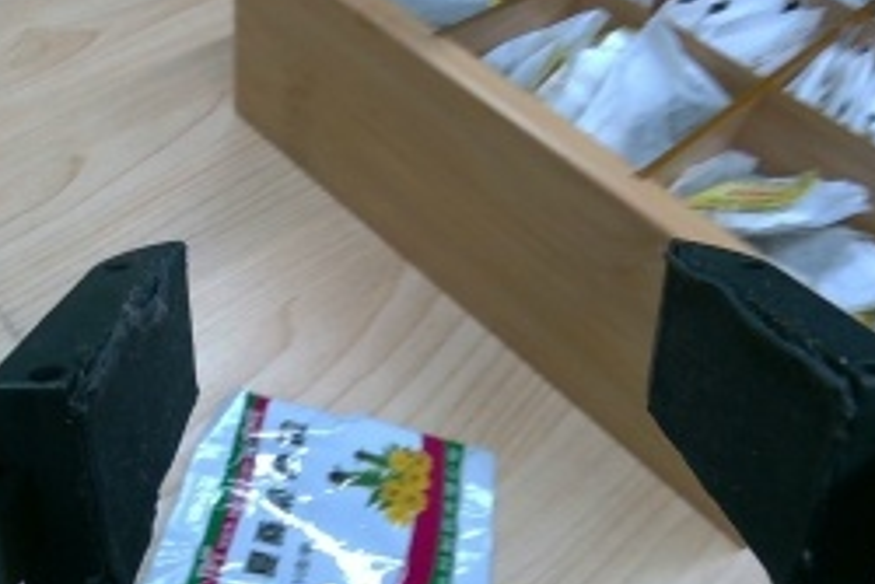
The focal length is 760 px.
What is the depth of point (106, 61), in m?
0.300
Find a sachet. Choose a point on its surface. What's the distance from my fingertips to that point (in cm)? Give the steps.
Where the fingertips would meet: at (442, 328), depth ≈ 11.2 cm
Sachet: at (323, 540), depth ≈ 18.7 cm
Ahead = object depth - fingertip depth = 18.7 - 11.2 = 7.5 cm
Right of the fingertips ≈ -2.2 cm
Down from the fingertips ≈ 5.3 cm
Distance = sqrt(ahead^2 + right^2 + down^2) = sqrt(7.5^2 + (-2.2)^2 + 5.3^2) = 9.4 cm
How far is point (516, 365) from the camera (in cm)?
23.8
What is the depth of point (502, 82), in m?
0.201
